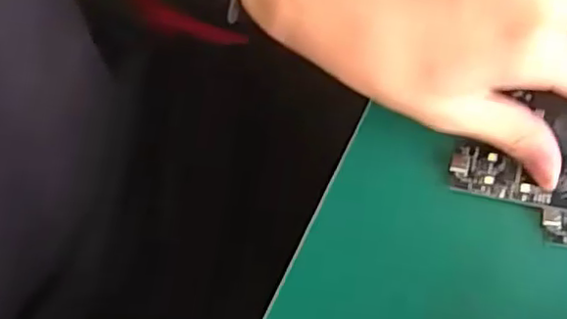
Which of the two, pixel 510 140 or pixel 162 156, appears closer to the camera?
pixel 510 140

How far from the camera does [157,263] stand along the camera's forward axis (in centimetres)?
42.0

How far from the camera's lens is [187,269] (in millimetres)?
420

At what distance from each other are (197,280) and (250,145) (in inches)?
3.38

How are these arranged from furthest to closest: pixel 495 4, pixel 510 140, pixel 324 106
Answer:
pixel 324 106 > pixel 510 140 > pixel 495 4

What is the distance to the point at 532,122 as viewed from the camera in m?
0.26

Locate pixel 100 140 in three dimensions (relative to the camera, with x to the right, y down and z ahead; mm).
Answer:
(-99, -12, 390)

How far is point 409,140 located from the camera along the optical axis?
0.967 feet

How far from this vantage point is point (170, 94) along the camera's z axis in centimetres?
42.4

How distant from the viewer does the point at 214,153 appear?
16.88 inches

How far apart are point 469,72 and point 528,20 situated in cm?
2.9

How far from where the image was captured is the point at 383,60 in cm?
23.7

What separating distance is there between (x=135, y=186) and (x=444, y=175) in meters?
0.21

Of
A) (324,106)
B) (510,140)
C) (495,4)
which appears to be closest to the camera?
(495,4)

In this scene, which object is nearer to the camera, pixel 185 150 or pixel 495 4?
pixel 495 4

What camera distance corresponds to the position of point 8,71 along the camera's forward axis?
289 millimetres

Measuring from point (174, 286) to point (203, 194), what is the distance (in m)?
0.06

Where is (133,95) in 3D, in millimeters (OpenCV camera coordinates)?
(-89, -41, 422)

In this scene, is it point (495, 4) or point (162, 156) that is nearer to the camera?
point (495, 4)

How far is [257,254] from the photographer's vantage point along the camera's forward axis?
0.42 m

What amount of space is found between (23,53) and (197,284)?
0.591 ft

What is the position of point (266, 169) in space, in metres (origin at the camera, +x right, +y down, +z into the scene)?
(-0.009, 0.006, 0.427)

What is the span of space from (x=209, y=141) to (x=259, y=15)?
0.598 ft
